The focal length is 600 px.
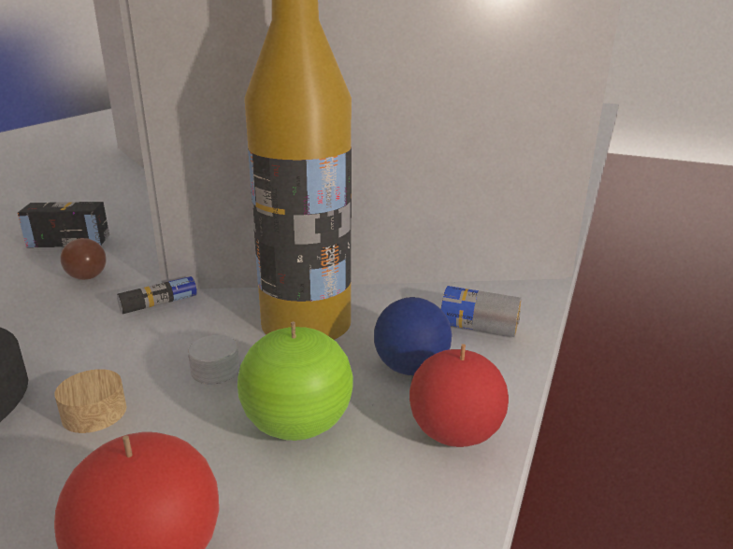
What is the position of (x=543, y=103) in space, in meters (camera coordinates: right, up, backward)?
(0.152, 0.148, -0.512)

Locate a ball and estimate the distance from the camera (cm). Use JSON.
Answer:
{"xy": [410, 333], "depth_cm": 40.6}

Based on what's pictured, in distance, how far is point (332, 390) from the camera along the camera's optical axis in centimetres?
34.8

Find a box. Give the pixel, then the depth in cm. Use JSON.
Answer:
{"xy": [63, 223], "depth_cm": 63.3}

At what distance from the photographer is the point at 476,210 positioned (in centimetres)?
55.0

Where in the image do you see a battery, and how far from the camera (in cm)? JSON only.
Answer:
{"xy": [156, 294], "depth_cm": 51.9}

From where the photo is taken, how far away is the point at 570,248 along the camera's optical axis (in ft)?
1.888

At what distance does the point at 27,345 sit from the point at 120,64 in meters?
0.568

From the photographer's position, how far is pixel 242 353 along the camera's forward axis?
18.19 inches

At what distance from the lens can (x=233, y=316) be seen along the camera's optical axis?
1.683 feet

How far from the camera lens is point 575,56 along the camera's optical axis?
0.497 m

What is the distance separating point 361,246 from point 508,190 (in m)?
0.144

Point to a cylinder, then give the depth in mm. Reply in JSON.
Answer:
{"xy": [91, 401], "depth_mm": 373}

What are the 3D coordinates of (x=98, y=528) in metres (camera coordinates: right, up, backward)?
(-0.110, -0.105, -0.246)

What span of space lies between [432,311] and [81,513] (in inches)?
9.70

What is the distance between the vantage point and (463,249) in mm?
566

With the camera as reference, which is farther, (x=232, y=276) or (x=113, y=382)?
(x=232, y=276)

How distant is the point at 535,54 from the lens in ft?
1.621

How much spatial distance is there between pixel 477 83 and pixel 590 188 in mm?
432

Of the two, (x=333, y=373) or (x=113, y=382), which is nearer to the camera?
(x=333, y=373)

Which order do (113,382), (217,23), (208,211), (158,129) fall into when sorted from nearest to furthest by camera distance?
(113,382) < (217,23) < (158,129) < (208,211)
